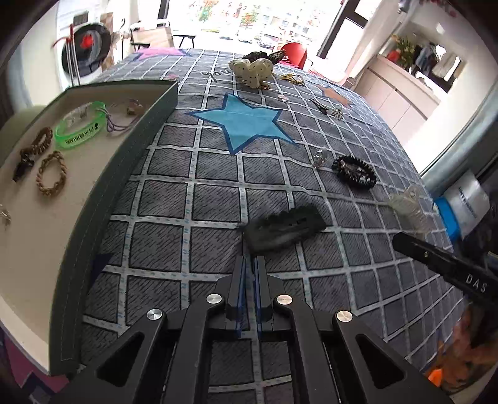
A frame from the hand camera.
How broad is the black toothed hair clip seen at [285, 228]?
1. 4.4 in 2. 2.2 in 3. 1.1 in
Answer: 3. 1.1 in
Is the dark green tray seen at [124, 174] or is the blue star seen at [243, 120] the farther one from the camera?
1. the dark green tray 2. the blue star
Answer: 2. the blue star
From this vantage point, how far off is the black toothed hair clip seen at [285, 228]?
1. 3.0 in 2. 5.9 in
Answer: 2. 5.9 in
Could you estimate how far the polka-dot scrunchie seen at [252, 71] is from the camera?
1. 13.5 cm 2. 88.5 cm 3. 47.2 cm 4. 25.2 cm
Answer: 4. 25.2 cm
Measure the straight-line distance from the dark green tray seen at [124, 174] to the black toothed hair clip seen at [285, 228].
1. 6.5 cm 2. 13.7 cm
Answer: 2. 13.7 cm
